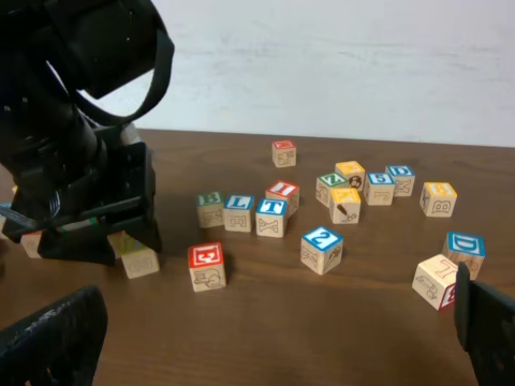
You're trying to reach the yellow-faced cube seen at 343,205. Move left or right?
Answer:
My answer: right.
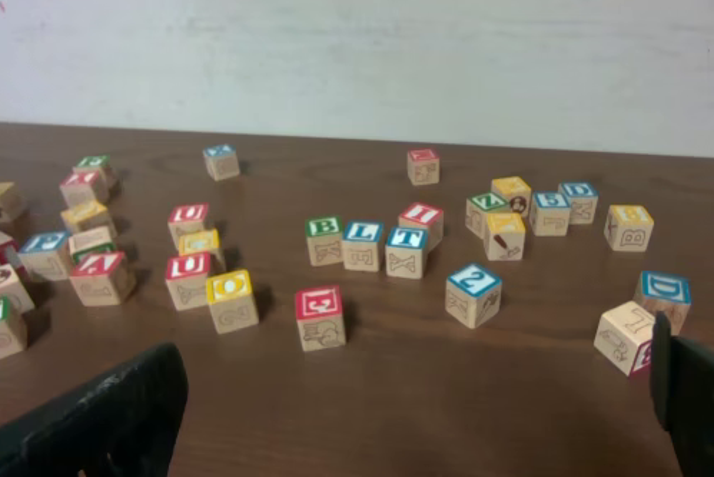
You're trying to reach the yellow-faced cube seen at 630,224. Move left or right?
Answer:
My answer: right.
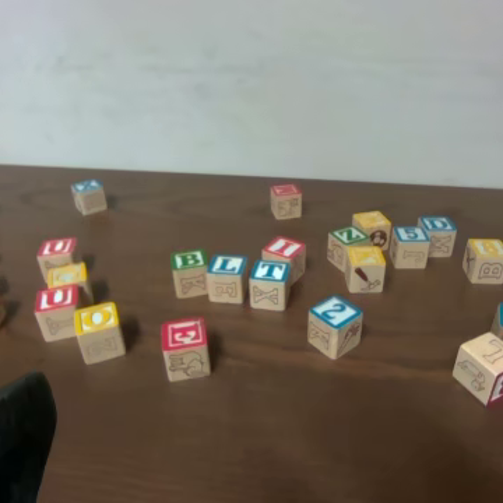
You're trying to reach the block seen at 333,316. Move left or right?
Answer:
My answer: right.
